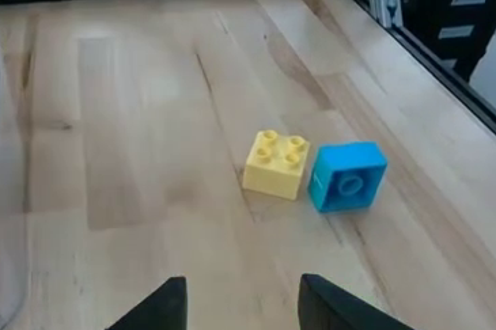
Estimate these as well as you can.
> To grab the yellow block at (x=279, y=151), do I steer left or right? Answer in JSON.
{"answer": "right"}
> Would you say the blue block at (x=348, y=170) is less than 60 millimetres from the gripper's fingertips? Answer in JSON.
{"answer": false}
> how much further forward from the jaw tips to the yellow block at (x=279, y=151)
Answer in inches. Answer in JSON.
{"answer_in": 6.0}
